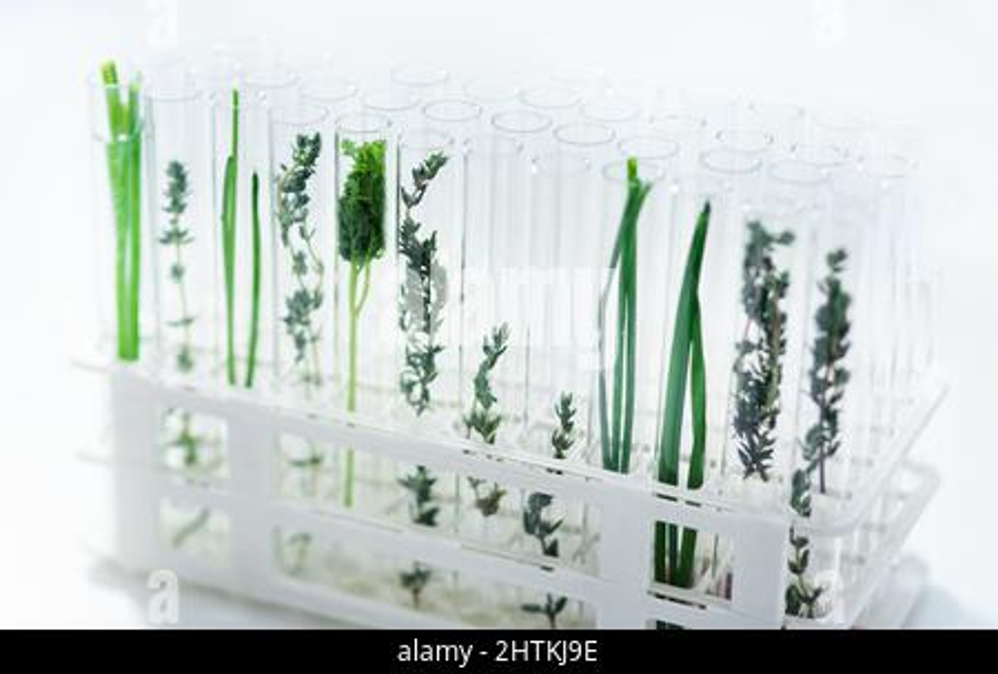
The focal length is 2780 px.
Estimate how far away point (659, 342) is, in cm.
90.0
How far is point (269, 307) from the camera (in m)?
0.950
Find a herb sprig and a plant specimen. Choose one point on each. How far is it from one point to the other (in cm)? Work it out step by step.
Herb sprig: pixel (821, 431), depth: about 87.6 cm
Plant specimen: pixel (673, 411), depth: about 88.4 cm
Offset across the image: about 4.7 cm
Depth offset = 88.4 - 87.6 = 0.8 cm
Straight-line distance = sqrt(offset across the image^2 + depth offset^2) = sqrt(4.7^2 + 0.8^2) = 4.8 cm
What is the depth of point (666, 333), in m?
0.887
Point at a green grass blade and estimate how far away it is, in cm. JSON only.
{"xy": [681, 380], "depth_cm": 88.2}
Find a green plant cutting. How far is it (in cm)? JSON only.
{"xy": [360, 256], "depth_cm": 91.8}
